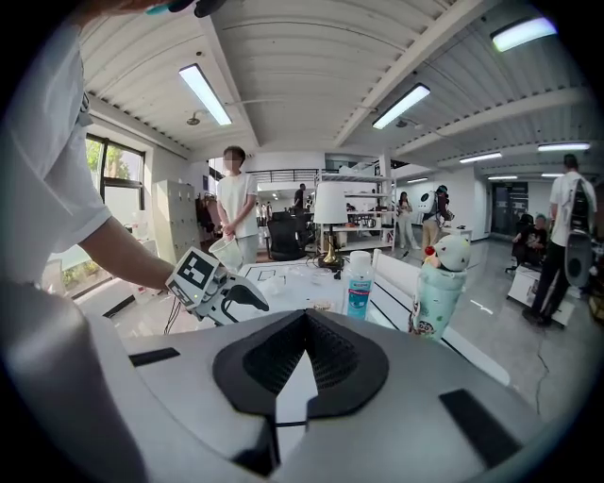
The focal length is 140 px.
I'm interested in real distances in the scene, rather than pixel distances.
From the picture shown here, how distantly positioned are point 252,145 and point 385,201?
3761mm

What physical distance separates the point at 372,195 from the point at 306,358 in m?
3.60

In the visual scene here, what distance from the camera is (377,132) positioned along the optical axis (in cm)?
264.7

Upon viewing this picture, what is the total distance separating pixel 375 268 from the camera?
0.63 m

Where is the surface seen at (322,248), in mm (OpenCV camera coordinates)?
(392, 195, 3197)

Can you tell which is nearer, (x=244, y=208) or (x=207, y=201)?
(x=244, y=208)

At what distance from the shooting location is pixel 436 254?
176 mm

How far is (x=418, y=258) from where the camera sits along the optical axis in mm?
2674

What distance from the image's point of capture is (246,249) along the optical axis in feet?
4.66

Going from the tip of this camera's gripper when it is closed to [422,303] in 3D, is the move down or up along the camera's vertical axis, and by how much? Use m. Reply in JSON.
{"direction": "down", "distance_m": 0.055}

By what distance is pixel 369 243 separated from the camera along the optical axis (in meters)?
3.58

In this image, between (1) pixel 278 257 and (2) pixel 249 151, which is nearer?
(1) pixel 278 257

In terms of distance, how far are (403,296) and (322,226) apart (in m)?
2.73

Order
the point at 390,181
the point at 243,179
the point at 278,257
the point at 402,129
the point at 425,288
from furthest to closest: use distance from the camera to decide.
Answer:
the point at 390,181
the point at 402,129
the point at 278,257
the point at 243,179
the point at 425,288

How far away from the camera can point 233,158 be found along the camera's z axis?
1.18 metres

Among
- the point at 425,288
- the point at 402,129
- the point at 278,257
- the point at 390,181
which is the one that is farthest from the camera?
the point at 390,181

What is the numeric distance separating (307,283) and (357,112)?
9.780 ft

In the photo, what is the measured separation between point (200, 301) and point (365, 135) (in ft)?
13.38

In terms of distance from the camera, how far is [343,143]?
3244 mm

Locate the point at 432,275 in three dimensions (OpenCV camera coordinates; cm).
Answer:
(20.4, 5.7, 17.9)

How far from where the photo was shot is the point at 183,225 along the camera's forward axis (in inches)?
92.77

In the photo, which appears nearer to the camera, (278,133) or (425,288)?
(425,288)

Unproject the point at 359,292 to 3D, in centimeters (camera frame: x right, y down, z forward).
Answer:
(10.5, 10.3, 25.9)

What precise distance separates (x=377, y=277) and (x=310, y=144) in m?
3.66

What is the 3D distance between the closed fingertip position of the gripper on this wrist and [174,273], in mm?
209

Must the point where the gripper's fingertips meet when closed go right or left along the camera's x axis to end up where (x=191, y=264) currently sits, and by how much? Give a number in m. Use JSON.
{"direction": "left", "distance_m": 0.184}

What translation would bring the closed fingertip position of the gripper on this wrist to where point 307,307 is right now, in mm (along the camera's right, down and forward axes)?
(13, 131, 262)
